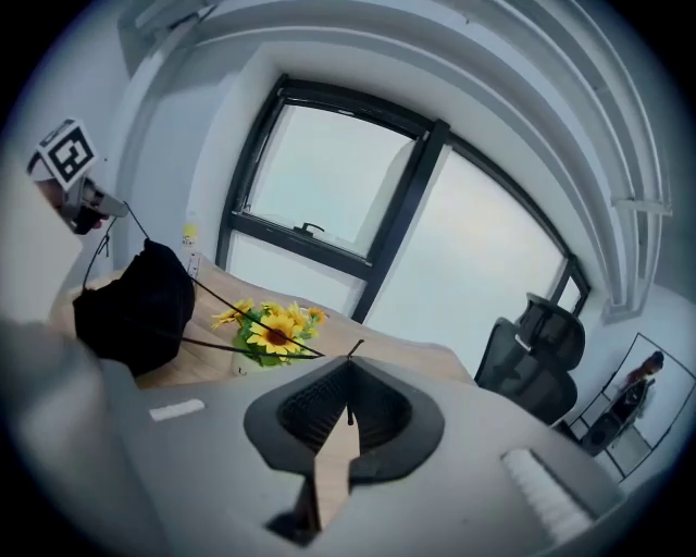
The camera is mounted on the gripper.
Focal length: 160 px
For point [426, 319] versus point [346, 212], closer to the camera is point [346, 212].
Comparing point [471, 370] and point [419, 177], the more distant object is point [471, 370].
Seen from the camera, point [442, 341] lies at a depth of 104.9 centimetres.
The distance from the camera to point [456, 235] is 84.0 centimetres.
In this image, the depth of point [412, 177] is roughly 70.7 centimetres.
